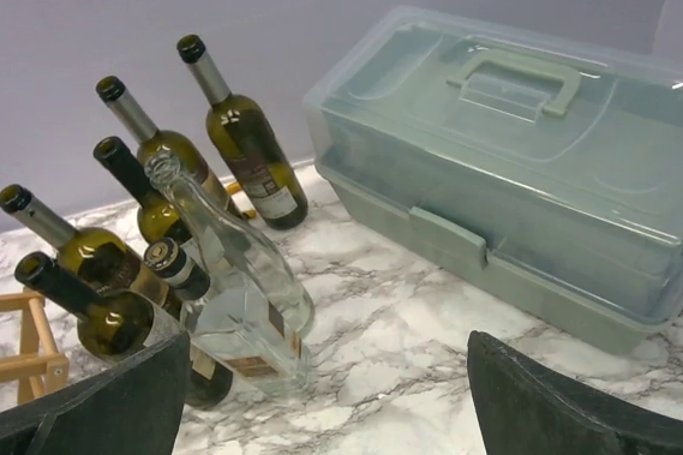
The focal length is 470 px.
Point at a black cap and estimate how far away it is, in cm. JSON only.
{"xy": [12, 198], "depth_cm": 42.9}
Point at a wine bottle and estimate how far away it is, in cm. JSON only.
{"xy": [220, 234], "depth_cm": 44.9}
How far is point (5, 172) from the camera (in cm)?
78.4
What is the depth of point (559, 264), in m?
0.427
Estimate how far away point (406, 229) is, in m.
0.576
